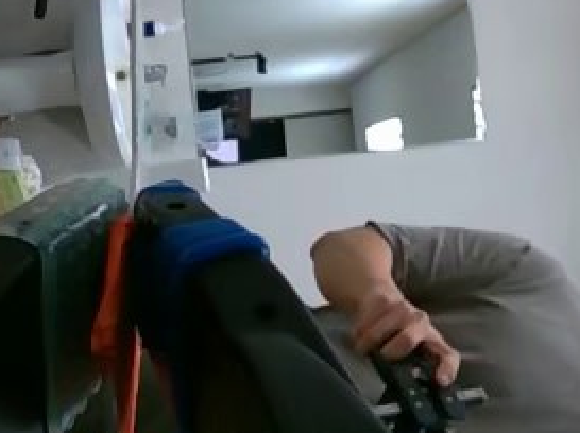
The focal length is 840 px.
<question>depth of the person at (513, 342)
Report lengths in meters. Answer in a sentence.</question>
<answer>Along the camera's viewing axis, the person at (513, 342) is 1.07 metres out.</answer>
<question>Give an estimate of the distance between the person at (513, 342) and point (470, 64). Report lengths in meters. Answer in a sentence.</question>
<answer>A straight line from the person at (513, 342) to point (470, 64) would be 1.67 metres long.</answer>
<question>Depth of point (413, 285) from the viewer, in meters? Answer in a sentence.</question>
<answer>The estimated depth of point (413, 285) from the camera is 1.09 metres.</answer>
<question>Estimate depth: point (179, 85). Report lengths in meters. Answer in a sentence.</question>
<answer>Point (179, 85) has a depth from the camera of 2.48 metres.</answer>
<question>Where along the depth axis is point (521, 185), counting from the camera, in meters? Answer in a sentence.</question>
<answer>From the look of it, point (521, 185) is 2.61 metres from the camera.</answer>
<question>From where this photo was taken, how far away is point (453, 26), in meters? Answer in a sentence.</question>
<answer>The z-distance from the camera to point (453, 26) is 2.64 metres.</answer>
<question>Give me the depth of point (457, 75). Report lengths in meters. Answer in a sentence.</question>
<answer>Along the camera's viewing axis, point (457, 75) is 2.64 metres out.</answer>
